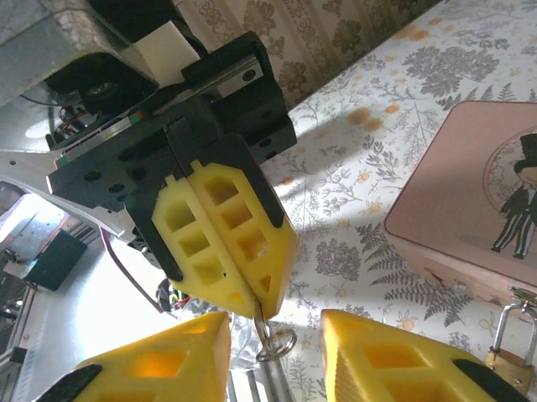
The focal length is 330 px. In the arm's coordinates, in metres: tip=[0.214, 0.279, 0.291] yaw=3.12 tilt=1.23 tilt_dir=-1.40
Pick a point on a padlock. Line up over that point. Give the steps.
Padlock: at (510, 361)
Going straight down, the gripper lands: below the image
Error right in the image ≈ 0.074 m
Error up in the image ≈ 0.041 m
Image right, in the arm's axes = (cos(yaw), sin(yaw)) = (cos(3.12), sin(3.12)) = (-1.000, 0.022)
Image up, in the arm's axes = (-sin(yaw), cos(yaw)) = (-0.022, -1.000)
Move = error right × image right + error up × image up = 0.074 × (-1.000, 0.022) + 0.041 × (-0.022, -1.000) = (-0.075, -0.039) m
Target = tip + move = (0.214, 0.279) + (-0.075, -0.039) = (0.139, 0.240) m
Length of the move = √((-0.075)² + (-0.039)²) = 0.085 m
Already lined up (within 0.02 m)? 0.085 ≥ 0.02, so no
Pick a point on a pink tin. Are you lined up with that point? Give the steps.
Pink tin: at (470, 193)
Going straight down, the gripper lands: below the image
Error right in the image ≈ 0.098 m
Error up in the image ≈ 0.160 m
Image right, in the arm's axes = (cos(yaw), sin(yaw)) = (cos(3.12), sin(3.12)) = (-1.000, 0.022)
Image up, in the arm's axes = (-sin(yaw), cos(yaw)) = (-0.022, -1.000)
Move = error right × image right + error up × image up = 0.098 × (-1.000, 0.022) + 0.160 × (-0.022, -1.000) = (-0.102, -0.158) m
Target = tip + move = (0.214, 0.279) + (-0.102, -0.158) = (0.112, 0.121) m
Length of the move = √((-0.102)² + (-0.158)²) = 0.188 m
Lined up (within 0.02 m)? 0.188 ≥ 0.02, so no
